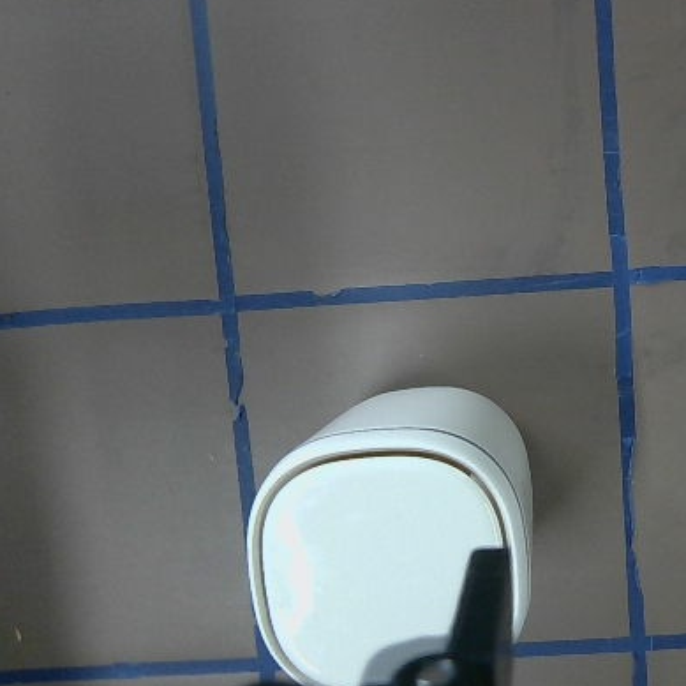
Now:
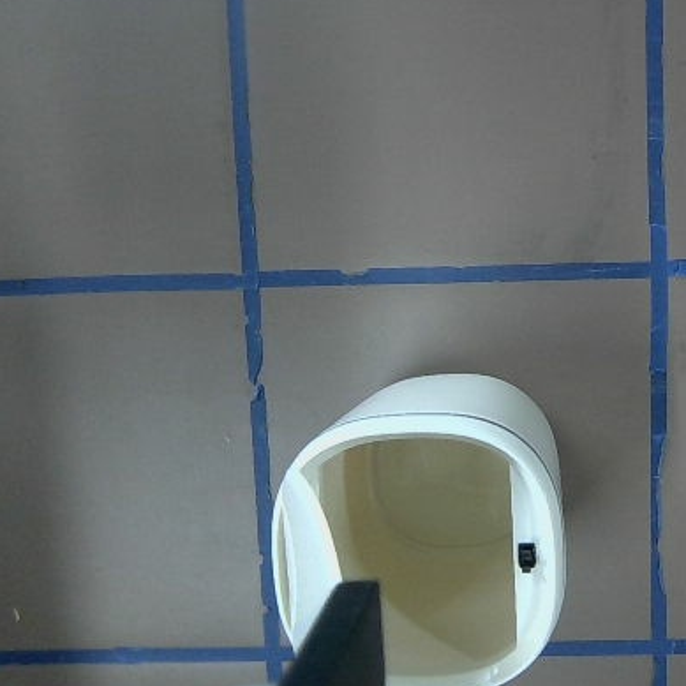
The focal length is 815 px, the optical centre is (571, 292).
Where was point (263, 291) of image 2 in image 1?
[240, 315]
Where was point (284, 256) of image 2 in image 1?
[259, 281]
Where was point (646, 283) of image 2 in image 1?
[609, 291]
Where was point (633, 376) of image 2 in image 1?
[601, 382]
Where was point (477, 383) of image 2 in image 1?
[444, 396]
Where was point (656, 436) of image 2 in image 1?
[626, 439]
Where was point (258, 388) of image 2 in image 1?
[240, 409]
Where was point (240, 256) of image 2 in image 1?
[216, 282]
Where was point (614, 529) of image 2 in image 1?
[589, 532]
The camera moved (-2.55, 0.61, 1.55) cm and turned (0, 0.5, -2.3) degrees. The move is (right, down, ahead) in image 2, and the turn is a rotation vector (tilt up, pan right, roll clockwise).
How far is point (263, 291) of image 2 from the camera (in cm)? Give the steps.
Match in image 1: (240, 315)
Lens distortion: small
Without the rotation = (240, 315) rotated by (0, -0.5, 2.3) degrees = (231, 302)
Disparity in x = 231 − 263 = -32 px
Pixels from centre = 231 − 571 = -340 px
Depth = (focal length × move right − pixels from centre × move ahead) ÷ disparity = (815 × (-2.55) − (-340) × 1.55) ÷ (-32) = (-2078.25 − (-527)) ÷ (-32) = -1551.25 ÷ (-32) = 48.5 cm
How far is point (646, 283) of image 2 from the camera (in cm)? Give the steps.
Match in image 1: (609, 291)
Lens distortion: small
Without the rotation = (609, 291) rotated by (0, -0.5, 2.3) degrees = (602, 292)
Disparity in x = 602 − 646 = -44 px
Pixels from centre = 602 − 571 = 31 px
Depth = (focal length × move right − pixels from centre × move ahead) ÷ disparity = (815 × (-2.55) − 31 × 1.55) ÷ (-44) = (-2078.25 − 48.05) ÷ (-44) = -2126.3 ÷ (-44) = 48.3 cm
